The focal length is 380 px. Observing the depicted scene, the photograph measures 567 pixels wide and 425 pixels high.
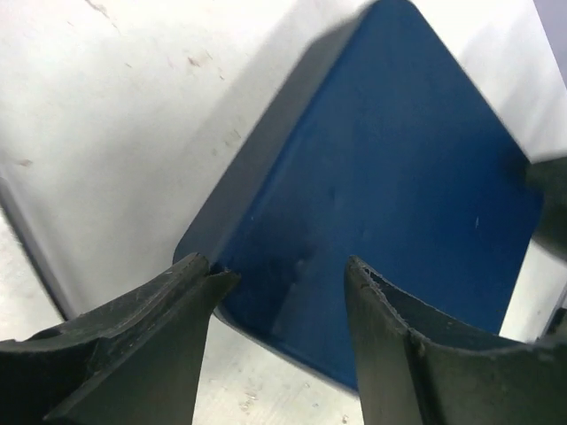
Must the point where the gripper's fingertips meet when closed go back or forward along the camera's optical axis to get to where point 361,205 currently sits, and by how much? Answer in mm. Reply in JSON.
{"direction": "forward", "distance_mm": 29}

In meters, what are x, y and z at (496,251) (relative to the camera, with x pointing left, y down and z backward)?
(-0.131, 0.024, -0.232)

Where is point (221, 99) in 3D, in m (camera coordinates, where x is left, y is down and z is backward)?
(0.034, -0.061, -0.208)

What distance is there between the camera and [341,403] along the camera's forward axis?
262 mm

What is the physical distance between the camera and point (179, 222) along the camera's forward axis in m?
0.20

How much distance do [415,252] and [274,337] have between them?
0.09 metres

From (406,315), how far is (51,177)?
160 mm

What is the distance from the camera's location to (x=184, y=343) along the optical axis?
107mm

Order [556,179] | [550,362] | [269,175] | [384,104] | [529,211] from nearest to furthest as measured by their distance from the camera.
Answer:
[550,362] < [269,175] < [384,104] < [556,179] < [529,211]

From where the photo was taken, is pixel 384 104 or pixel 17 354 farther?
pixel 384 104

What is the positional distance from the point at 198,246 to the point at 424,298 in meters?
0.12

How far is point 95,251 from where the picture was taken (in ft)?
0.59

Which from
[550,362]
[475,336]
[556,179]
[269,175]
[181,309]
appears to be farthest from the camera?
[556,179]

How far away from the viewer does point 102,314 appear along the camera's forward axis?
0.09 meters

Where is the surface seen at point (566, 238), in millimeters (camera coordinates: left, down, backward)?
(-209, 19, -277)

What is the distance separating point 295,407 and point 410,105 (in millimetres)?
194

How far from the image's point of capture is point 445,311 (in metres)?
0.21

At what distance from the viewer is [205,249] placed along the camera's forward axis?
16.0 centimetres

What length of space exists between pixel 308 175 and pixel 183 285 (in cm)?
7.5

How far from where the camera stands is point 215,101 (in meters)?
0.21

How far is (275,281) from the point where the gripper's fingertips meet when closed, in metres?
0.01

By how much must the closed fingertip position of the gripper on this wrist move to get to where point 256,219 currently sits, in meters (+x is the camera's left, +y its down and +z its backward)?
(0.007, -0.016, -0.001)

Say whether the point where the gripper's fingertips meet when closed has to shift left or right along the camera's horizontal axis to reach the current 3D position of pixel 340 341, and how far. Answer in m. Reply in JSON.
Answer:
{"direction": "right", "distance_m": 0.029}

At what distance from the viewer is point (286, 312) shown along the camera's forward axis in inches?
6.14

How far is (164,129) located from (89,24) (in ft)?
0.18

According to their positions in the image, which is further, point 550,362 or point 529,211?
point 529,211

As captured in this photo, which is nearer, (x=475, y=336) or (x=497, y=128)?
(x=475, y=336)
